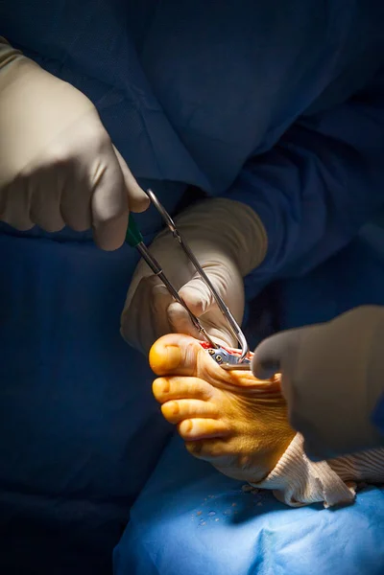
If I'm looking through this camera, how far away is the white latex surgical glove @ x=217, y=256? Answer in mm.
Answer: 810 mm.
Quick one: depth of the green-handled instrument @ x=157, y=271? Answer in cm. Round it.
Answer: 71 cm.
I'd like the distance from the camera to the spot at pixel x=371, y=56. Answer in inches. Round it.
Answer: 33 in.
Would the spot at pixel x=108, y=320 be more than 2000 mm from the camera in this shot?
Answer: No.
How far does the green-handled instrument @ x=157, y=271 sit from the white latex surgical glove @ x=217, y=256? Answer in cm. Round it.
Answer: 11 cm.
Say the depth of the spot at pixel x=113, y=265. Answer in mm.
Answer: 819 mm.
